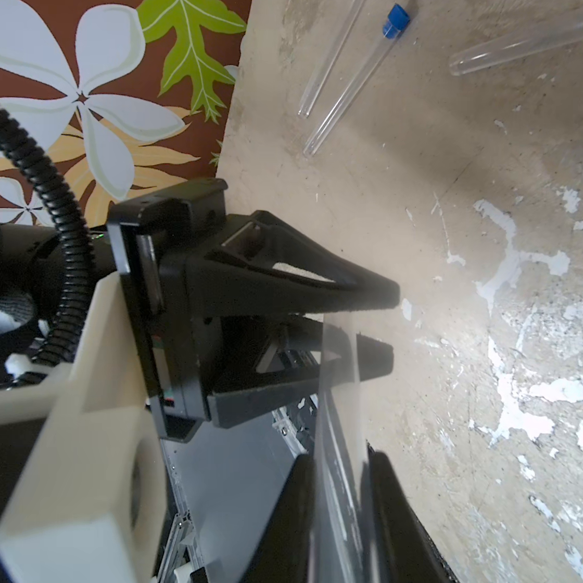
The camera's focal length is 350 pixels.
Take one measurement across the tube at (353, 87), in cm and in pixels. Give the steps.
Physical size ≈ 15.6 cm
Endpoints: (311, 155), (404, 9)
Apparent size = √((404 - 311)² + (155 - 9)²) = 173 px
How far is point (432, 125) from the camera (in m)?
0.273
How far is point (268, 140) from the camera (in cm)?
46.9
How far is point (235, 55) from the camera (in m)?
0.575
